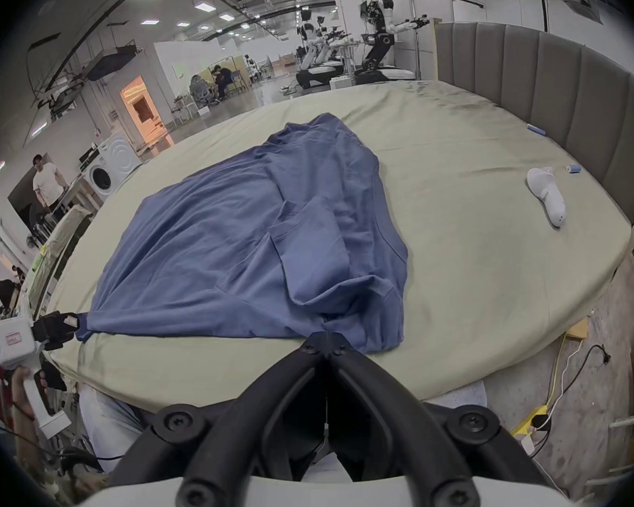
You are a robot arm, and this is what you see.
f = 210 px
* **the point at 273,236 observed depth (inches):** 11
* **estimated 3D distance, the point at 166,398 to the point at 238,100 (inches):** 237
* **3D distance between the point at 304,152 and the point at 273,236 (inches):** 8
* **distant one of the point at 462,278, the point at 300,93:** point at 300,93
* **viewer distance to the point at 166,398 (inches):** 7
